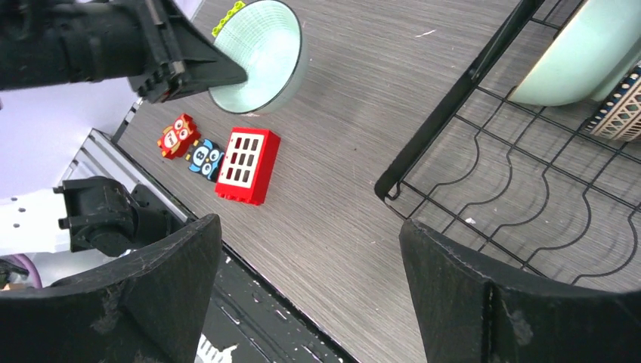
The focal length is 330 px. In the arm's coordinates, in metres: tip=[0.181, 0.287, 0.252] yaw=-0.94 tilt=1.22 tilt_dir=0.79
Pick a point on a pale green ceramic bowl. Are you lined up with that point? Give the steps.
Pale green ceramic bowl: at (590, 56)
Where the gripper would land if it went straight down: (402, 263)
Gap right in the image ~ 0.167 m
Gap up in the image ~ 0.136 m
Image right, in the arm's axes = (cos(yaw), sin(yaw)) = (cos(-0.94), sin(-0.94)) = (0.590, -0.808)
Image up, in the arm's axes = (-sin(yaw), cos(yaw)) = (0.808, 0.590)
Move = gap right * image right + gap up * image up = 0.167 * (0.590, -0.808) + 0.136 * (0.808, 0.590) = (0.208, -0.055) m
Target = tip + move = (0.181, 0.287) + (0.208, -0.055) = (0.389, 0.232) m
Length of the move = sqrt(0.208**2 + (-0.055)**2) = 0.215 m
Lined up (within 0.02 m)? 0.215 >= 0.02, so no
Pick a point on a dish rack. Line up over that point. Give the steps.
Dish rack: at (501, 174)
Where the gripper would land if it went straight down: (402, 263)
Gap right in the image ~ 0.108 m
Gap up in the image ~ 0.086 m
Image right, in the arm's axes = (cos(yaw), sin(yaw)) = (cos(-0.94), sin(-0.94)) = (0.590, -0.808)
Image up, in the arm's axes = (-sin(yaw), cos(yaw)) = (0.808, 0.590)
Move = gap right * image right + gap up * image up = 0.108 * (0.590, -0.808) + 0.086 * (0.808, 0.590) = (0.133, -0.037) m
Target = tip + move = (0.181, 0.287) + (0.133, -0.037) = (0.314, 0.250) m
Length of the move = sqrt(0.133**2 + (-0.037)**2) = 0.138 m
Lined up already (within 0.02 m)? 0.138 >= 0.02, so no
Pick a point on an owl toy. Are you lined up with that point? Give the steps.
Owl toy: at (181, 134)
Where the gripper would land if it went straight down: (402, 263)
Gap right in the image ~ -0.326 m
Gap up in the image ~ 0.211 m
Image right, in the arm's axes = (cos(yaw), sin(yaw)) = (cos(-0.94), sin(-0.94)) = (0.590, -0.808)
Image up, in the arm's axes = (-sin(yaw), cos(yaw)) = (0.808, 0.590)
Move = gap right * image right + gap up * image up = -0.326 * (0.590, -0.808) + 0.211 * (0.808, 0.590) = (-0.022, 0.388) m
Target = tip + move = (0.181, 0.287) + (-0.022, 0.388) = (0.159, 0.675) m
Length of the move = sqrt((-0.022)**2 + 0.388**2) = 0.389 m
Lined up (within 0.02 m)? 0.389 >= 0.02, so no
